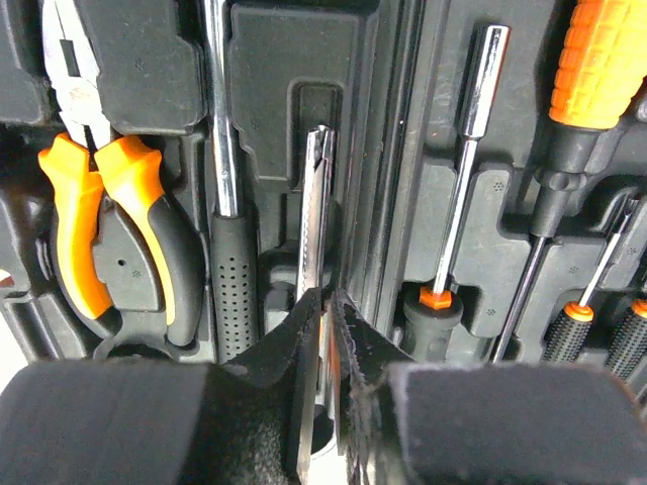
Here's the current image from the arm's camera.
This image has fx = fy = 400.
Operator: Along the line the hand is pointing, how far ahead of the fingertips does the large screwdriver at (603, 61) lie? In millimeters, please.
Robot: 33
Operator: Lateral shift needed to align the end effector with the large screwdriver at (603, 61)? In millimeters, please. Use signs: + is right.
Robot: 81
